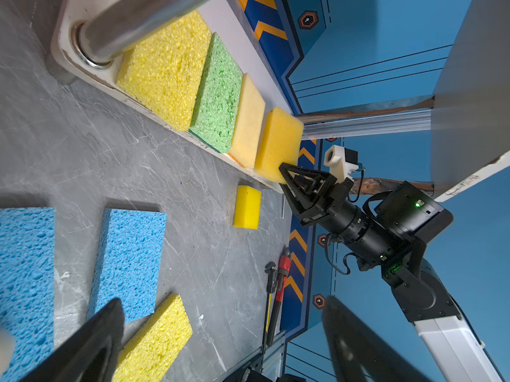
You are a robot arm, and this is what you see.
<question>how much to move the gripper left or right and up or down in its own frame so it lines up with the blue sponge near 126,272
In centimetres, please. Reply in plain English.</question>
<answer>To line the gripper up with the blue sponge near 126,272 in its own frame, it should move 10.8 cm to the left and 10.2 cm down.</answer>
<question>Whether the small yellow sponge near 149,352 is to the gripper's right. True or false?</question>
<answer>False</answer>
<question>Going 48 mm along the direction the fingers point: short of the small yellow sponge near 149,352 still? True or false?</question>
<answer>True</answer>
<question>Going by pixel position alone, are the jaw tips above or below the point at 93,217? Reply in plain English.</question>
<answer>The jaw tips appear below the point at 93,217 in the image.</answer>
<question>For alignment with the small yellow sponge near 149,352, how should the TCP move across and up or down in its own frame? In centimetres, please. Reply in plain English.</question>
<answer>The alignment correction needed for the small yellow sponge near 149,352 in the gripper's frame is 9.2 cm to the left and 21.0 cm down.</answer>
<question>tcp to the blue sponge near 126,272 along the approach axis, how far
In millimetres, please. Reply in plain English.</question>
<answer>Along the gripper's pointing direction, the blue sponge near 126,272 lies ahead of the fingertips by 117 mm.</answer>
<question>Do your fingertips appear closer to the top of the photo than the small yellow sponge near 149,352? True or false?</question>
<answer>True.</answer>
